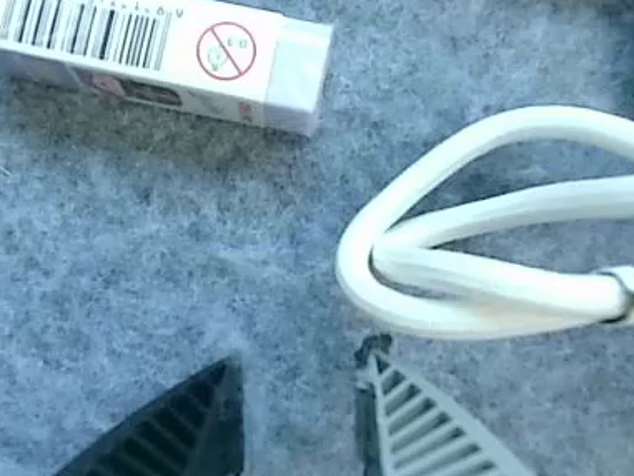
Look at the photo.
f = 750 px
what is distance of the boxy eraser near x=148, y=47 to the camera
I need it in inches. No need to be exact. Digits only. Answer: 5
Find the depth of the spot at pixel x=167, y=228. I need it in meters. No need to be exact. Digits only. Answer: 0.14
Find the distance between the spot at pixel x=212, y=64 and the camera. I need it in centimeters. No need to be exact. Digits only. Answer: 12
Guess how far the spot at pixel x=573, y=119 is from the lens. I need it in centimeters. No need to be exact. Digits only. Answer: 13
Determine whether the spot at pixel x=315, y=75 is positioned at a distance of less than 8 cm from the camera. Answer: nope
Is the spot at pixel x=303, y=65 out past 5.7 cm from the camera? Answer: yep
